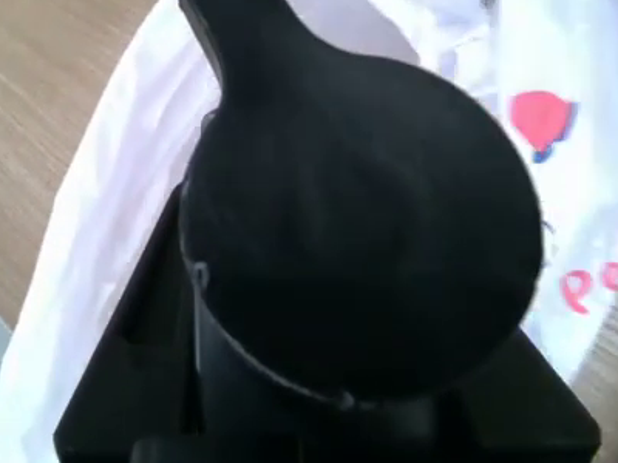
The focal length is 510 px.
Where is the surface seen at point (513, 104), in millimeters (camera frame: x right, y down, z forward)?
(79, -50, 208)

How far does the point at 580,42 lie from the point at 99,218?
19.7 centimetres

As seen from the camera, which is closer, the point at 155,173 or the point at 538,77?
the point at 538,77

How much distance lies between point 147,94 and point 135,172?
3.6 cm

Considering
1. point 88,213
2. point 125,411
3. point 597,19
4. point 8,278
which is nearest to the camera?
point 125,411

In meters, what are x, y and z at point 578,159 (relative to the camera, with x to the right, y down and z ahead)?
(0.099, -0.027, 0.201)

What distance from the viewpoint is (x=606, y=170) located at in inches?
7.71

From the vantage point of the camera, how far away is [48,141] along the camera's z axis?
34.9 centimetres

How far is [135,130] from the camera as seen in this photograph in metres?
0.217

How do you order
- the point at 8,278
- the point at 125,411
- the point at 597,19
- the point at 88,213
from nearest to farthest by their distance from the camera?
the point at 125,411 < the point at 597,19 < the point at 88,213 < the point at 8,278

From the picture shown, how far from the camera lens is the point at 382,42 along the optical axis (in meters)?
0.297

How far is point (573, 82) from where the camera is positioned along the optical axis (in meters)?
0.187

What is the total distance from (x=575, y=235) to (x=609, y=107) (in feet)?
0.166

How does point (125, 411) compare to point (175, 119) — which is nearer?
point (125, 411)

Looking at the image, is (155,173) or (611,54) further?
(155,173)

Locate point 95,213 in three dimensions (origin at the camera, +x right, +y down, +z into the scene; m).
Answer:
(-0.096, -0.008, 0.214)

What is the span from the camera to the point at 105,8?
37.0 centimetres

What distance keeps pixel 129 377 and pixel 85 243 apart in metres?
0.159

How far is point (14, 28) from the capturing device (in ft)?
1.257

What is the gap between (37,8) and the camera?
0.384 meters

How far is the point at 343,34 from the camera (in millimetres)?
291

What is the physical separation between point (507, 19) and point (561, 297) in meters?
0.110

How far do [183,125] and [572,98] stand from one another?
0.162 meters
